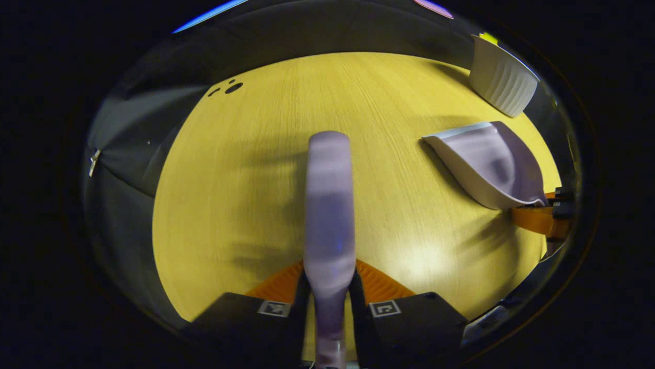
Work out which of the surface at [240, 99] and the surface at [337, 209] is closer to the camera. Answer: Closer: the surface at [337, 209]
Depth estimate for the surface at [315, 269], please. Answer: Maybe 3.9 inches.
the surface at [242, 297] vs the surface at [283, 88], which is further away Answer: It would be the surface at [283, 88].
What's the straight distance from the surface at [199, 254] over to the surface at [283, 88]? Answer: roughly 14.8 inches
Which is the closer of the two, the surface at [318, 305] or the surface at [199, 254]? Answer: The surface at [318, 305], it seems.
